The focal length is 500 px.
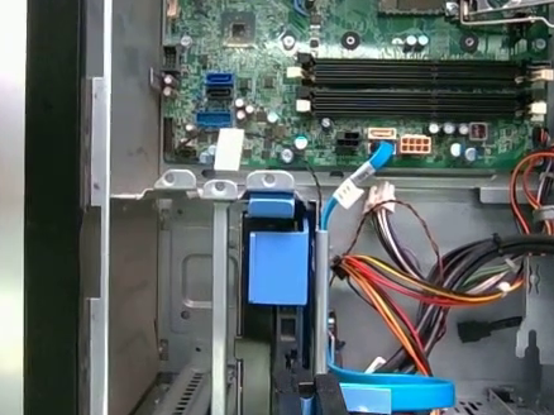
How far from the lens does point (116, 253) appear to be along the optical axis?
254 mm

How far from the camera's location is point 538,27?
0.311m

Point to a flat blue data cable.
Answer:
[390,396]

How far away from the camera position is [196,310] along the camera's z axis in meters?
0.340

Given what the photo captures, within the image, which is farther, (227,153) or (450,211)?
(450,211)

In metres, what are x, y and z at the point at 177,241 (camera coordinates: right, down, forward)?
(-0.067, 0.023, 0.339)

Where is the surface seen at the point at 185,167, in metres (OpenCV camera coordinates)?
(-0.060, -0.026, 0.326)

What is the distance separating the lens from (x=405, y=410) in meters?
0.166

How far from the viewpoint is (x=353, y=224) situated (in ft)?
1.083

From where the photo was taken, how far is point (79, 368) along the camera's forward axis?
0.557ft

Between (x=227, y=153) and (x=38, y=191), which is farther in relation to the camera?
(x=227, y=153)

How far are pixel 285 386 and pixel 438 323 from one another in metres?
0.152

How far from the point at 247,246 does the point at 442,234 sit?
0.188 m

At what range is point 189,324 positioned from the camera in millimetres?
340

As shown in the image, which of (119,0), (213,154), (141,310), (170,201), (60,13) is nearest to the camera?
(60,13)

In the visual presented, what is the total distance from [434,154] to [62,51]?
0.230 m

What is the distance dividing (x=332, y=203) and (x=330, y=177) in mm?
56

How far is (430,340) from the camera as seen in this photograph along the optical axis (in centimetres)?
27.1
